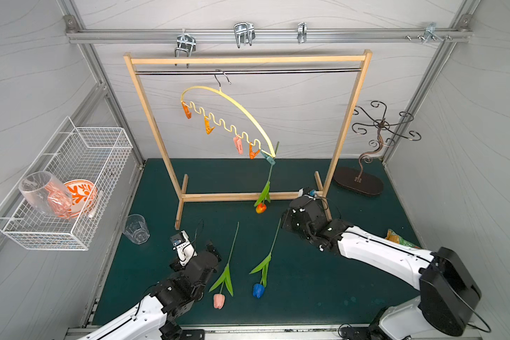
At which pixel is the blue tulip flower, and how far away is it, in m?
(259, 289), 0.825 m
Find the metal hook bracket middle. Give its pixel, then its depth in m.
(244, 31), 0.785 m
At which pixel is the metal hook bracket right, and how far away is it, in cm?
(430, 32), 78.6 cm
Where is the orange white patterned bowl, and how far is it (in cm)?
(83, 193), 69.0 cm
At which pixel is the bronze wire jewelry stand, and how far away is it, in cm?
(368, 183), 112.7 cm
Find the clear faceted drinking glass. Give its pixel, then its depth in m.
(137, 230), 0.984 m
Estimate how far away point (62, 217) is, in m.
0.596
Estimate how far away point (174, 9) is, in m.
0.791
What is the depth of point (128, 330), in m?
0.504
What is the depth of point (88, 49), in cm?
85.5
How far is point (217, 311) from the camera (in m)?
0.800
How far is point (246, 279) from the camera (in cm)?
86.9
